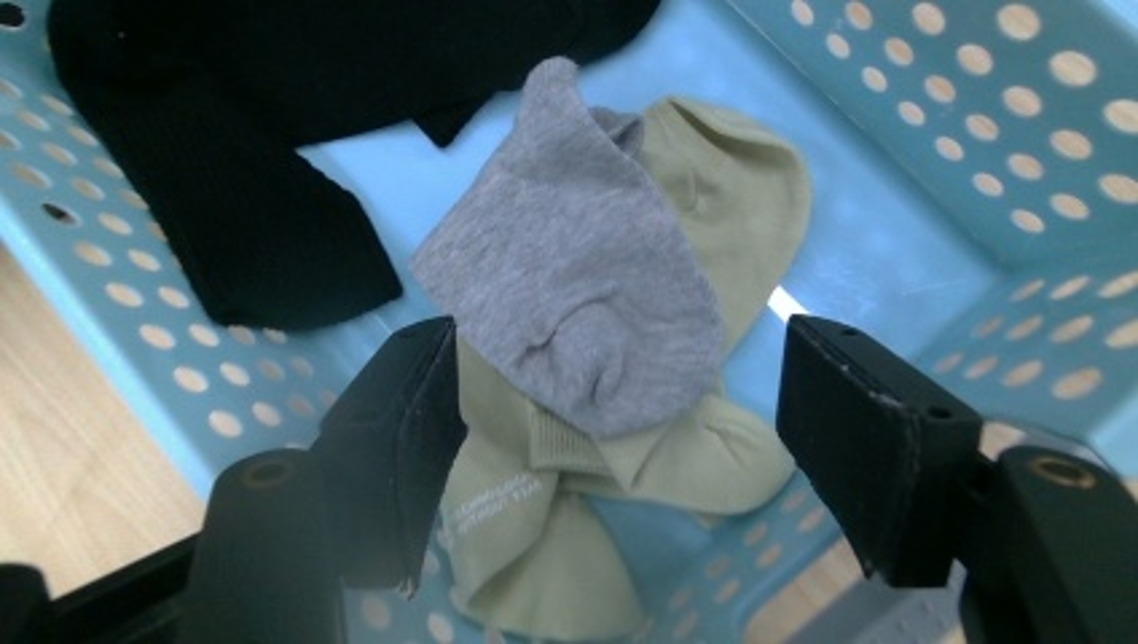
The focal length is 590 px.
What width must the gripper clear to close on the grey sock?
approx. 0.072 m
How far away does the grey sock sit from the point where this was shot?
approx. 0.184 m
